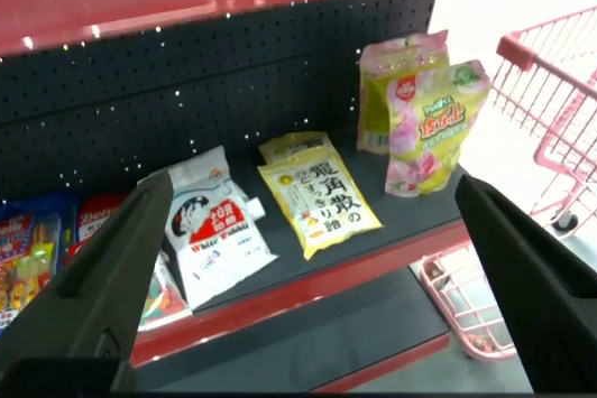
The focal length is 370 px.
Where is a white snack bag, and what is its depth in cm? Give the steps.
Pixel: (211, 228)
Edge pixels: (170, 243), (251, 208)
Size in pixels = sqrt((251 - 170)**2 + (243 - 208)**2) = 88 px
Real size ~ 12.6 cm
Depth = focal length * real size / size in pixels = 370 * 12.6 / 88 = 53.0 cm
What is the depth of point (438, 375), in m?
0.907
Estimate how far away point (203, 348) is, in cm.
83.4
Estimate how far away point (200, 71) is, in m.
0.558
